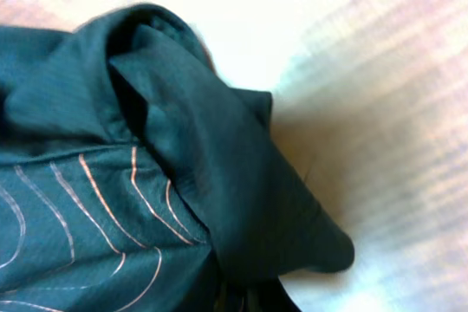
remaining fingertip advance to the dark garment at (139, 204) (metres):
0.021
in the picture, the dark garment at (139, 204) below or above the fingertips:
above
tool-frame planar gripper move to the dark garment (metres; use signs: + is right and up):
-0.038, +0.007
